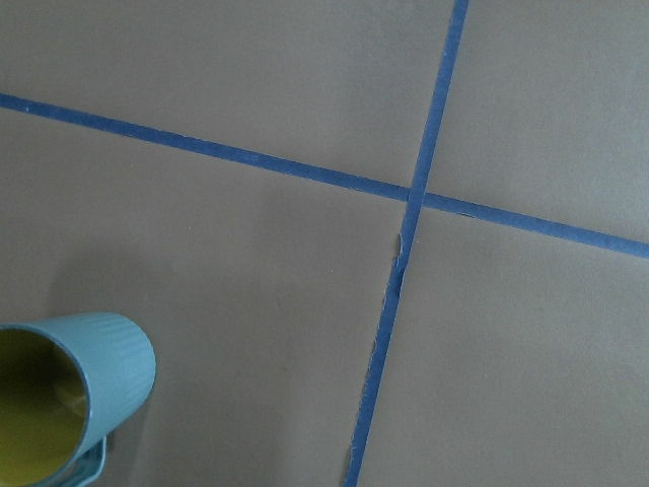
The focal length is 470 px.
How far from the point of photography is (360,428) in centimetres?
32.5

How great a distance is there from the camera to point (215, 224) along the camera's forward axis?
334mm

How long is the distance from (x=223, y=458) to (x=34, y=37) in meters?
0.334

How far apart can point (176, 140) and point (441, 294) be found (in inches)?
8.61

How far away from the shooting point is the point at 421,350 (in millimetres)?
328

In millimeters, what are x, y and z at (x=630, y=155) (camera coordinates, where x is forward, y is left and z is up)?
(335, -218, 62)

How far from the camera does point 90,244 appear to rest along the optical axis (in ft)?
1.096

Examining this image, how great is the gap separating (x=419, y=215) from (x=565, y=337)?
5.22 inches

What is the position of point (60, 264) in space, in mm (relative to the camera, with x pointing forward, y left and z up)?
(333, 189, -16)

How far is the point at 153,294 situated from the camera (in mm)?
331

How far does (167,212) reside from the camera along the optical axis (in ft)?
1.099

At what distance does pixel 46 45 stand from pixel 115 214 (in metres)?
0.137

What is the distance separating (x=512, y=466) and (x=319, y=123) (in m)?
0.275

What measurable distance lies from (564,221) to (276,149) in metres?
0.211

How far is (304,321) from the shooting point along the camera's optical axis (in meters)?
0.330

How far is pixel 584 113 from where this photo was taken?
0.337m

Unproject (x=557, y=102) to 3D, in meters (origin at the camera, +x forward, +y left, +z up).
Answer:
(0.337, -0.167, 0.100)

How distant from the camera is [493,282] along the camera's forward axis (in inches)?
13.00
